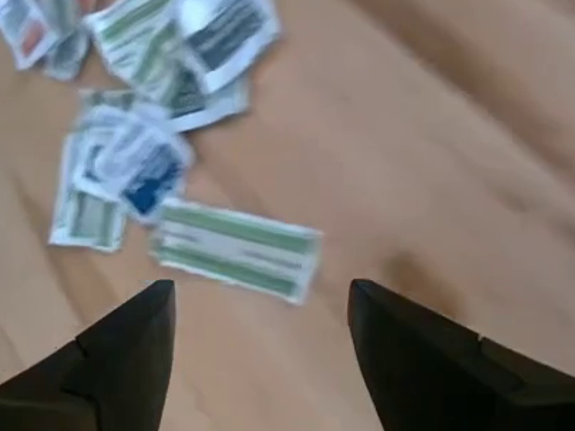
The width of the green-striped sachet near column 235, row 251 is 3.4cm.
From where the picture was taken, the green-striped sachet near column 235, row 251 is about 22.2cm away.
